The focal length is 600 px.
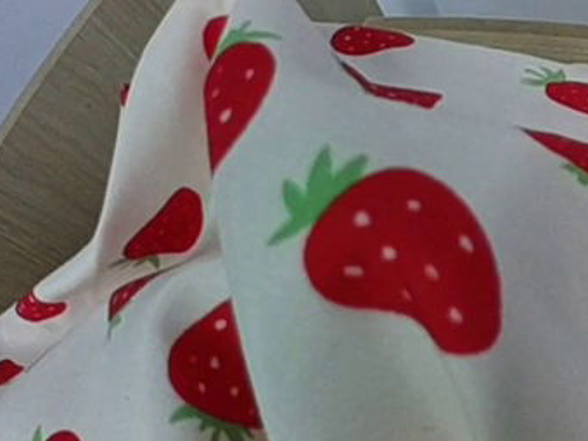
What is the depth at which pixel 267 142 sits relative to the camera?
0.233 feet

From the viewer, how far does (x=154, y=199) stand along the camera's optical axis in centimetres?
11.6

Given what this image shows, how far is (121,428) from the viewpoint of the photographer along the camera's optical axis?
0.261 ft

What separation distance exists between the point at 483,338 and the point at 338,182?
0.02 meters

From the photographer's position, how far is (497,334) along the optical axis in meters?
0.06

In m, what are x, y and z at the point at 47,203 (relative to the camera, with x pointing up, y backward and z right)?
(0.008, -0.225, -0.099)

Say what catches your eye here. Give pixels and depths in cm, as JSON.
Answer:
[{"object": "fabric", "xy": [504, 381], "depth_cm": 6.2}]

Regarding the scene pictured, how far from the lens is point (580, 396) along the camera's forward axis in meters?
0.06

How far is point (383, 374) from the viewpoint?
0.209 feet

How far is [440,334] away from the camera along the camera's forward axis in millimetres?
63

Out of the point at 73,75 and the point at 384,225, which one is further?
the point at 73,75

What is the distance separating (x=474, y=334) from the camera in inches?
2.45

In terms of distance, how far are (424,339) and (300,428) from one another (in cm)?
1.7

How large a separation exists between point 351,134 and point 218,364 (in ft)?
0.12

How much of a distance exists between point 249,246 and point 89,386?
0.04 m

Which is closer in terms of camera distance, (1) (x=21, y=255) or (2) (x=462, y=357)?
(2) (x=462, y=357)

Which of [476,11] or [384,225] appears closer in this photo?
[384,225]

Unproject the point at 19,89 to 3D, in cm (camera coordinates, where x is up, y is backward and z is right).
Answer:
(14.7, -59.9, -30.1)
